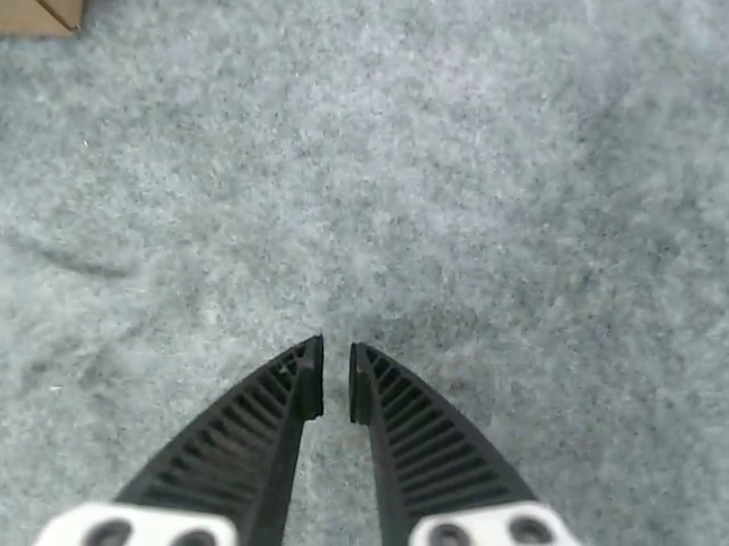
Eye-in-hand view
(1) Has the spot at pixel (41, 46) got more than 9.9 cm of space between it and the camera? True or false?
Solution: true
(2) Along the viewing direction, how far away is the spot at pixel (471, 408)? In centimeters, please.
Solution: The camera is 16 cm from the spot at pixel (471, 408).
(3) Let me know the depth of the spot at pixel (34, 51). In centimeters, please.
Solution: Depth: 17 cm.
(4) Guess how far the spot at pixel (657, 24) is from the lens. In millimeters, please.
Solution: 171 mm or so.
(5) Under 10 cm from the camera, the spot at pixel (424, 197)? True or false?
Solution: false
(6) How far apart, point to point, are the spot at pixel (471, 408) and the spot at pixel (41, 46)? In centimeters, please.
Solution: Roughly 18 cm in a straight line.
